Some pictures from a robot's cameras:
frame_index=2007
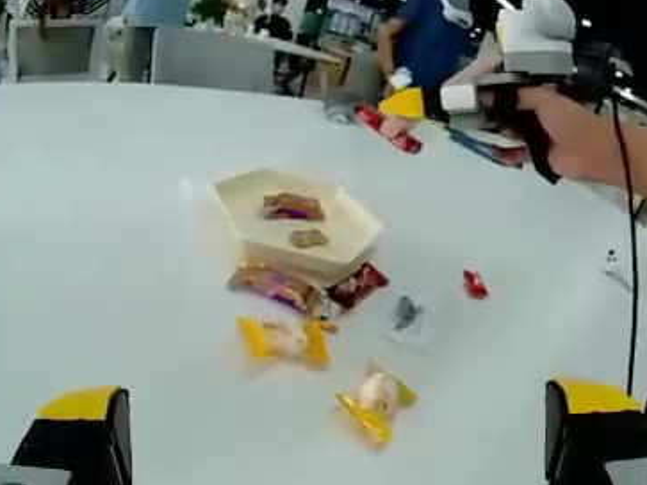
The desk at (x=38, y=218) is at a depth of 13 inches.
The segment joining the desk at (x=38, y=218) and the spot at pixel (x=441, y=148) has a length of 43 inches.
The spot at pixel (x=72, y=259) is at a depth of 12 inches.
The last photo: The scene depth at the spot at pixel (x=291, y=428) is 10 inches.
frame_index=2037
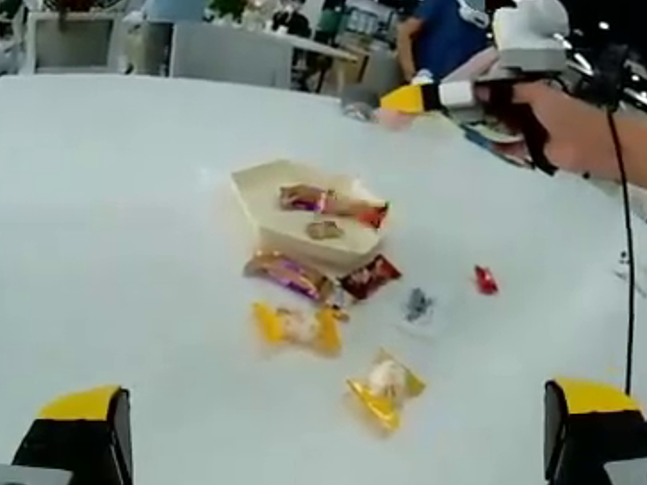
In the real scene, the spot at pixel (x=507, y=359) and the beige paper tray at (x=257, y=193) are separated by 14 inches, point to point.
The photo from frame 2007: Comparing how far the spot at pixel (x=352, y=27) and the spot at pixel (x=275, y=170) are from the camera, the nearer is the spot at pixel (x=275, y=170).
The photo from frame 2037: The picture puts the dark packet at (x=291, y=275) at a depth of 14 inches.
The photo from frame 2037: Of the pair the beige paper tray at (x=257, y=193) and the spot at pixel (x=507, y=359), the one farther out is the beige paper tray at (x=257, y=193).
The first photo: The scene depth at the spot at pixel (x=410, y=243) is 21 inches.
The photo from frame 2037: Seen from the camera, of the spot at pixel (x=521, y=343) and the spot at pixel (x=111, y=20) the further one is the spot at pixel (x=111, y=20).
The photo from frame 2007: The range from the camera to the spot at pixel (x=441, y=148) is 44 inches.
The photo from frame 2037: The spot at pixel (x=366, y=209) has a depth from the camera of 20 inches.
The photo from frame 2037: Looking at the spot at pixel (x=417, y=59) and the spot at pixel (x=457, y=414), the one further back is the spot at pixel (x=417, y=59).
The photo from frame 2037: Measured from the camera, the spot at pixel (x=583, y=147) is 11 inches away.
